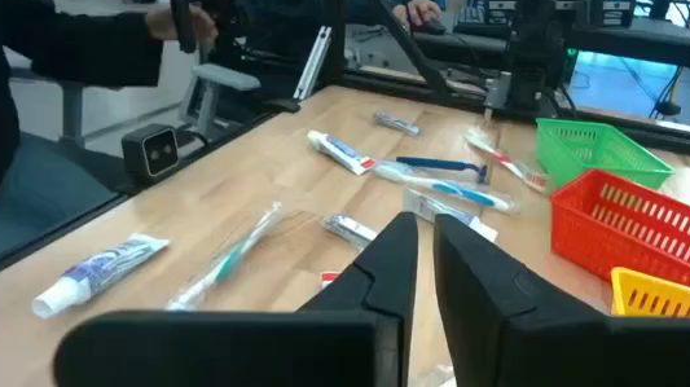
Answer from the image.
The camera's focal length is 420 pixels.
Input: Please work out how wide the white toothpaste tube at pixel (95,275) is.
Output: 0.024 metres
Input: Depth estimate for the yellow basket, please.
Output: 0.292 metres
